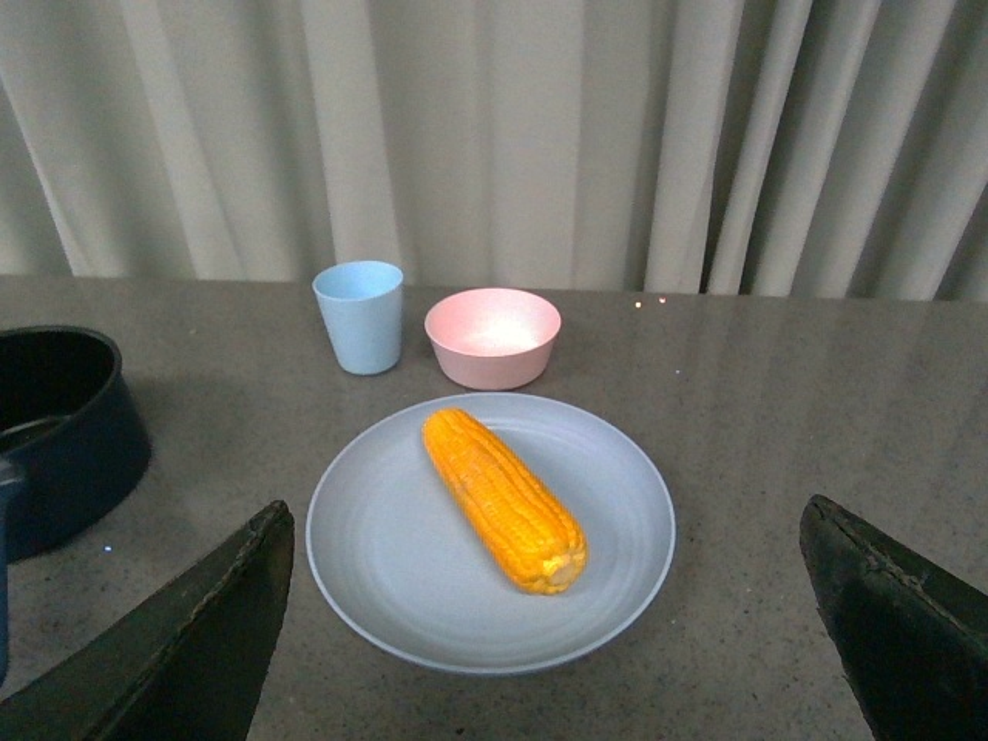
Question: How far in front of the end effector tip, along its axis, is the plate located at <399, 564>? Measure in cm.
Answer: 19.3 cm

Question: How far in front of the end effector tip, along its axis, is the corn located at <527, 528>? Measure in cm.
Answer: 17.7 cm

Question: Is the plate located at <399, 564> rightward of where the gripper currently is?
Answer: no

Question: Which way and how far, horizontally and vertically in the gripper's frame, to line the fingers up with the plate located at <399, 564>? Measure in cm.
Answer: 6.7 cm left, 21.8 cm down

